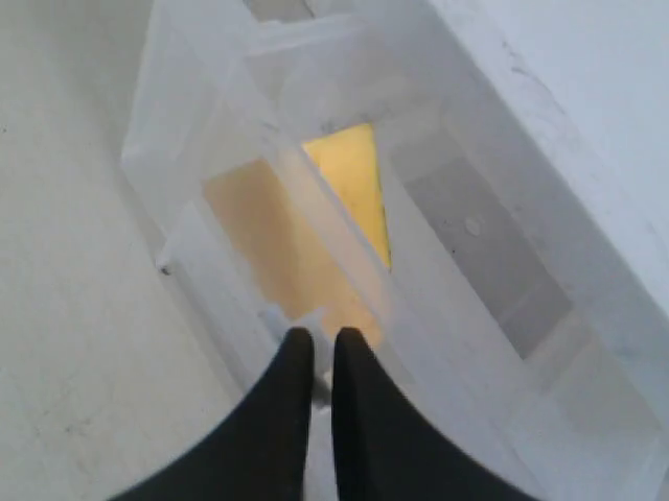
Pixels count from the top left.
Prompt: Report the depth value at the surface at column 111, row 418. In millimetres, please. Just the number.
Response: 262

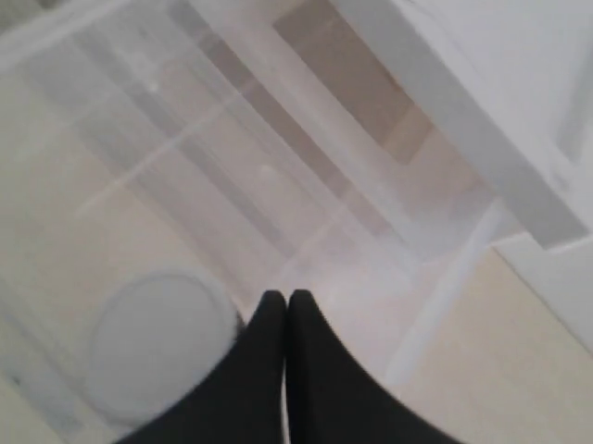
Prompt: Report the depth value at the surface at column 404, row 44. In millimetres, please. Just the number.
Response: 149

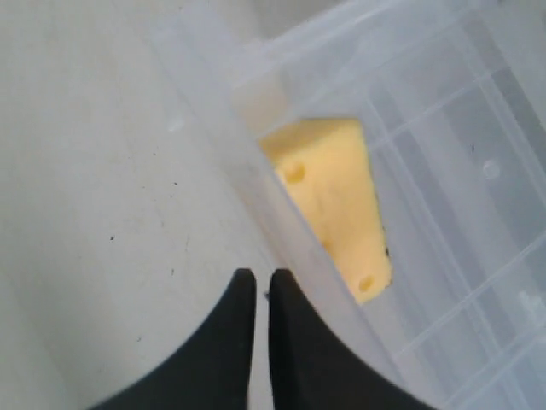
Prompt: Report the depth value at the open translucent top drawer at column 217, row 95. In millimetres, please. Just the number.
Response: 314

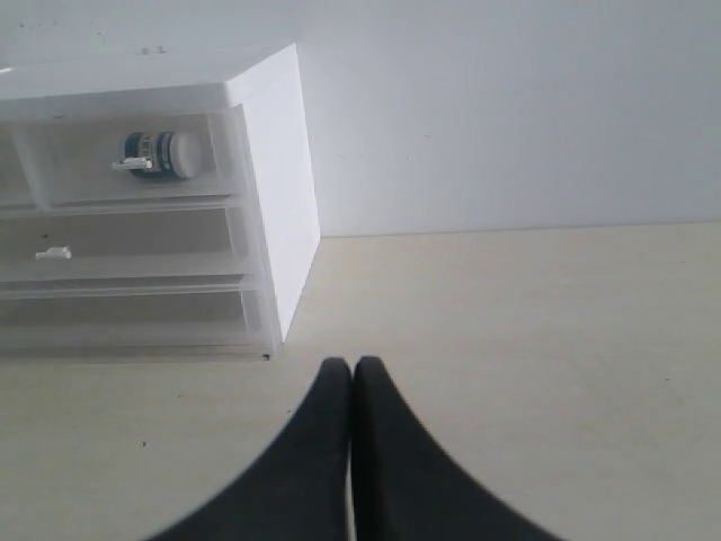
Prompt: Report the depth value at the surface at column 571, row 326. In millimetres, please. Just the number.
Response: 500

